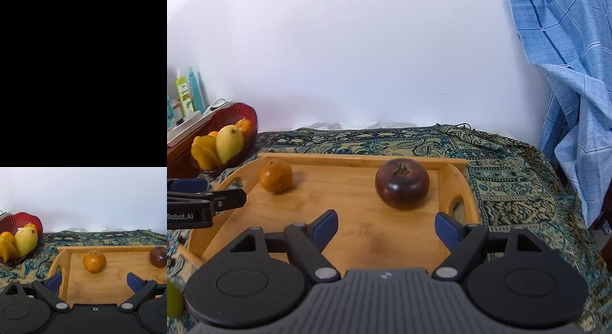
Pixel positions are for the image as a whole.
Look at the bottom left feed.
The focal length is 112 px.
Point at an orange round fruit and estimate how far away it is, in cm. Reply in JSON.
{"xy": [94, 261], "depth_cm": 23.7}
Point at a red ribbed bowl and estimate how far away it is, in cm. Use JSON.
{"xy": [10, 224], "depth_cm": 34.6}
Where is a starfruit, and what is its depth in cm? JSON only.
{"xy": [7, 249], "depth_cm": 23.1}
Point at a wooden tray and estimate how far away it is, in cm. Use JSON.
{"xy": [95, 291], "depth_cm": 21.2}
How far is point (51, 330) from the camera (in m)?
0.039
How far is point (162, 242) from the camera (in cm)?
42.2
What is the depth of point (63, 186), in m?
0.433
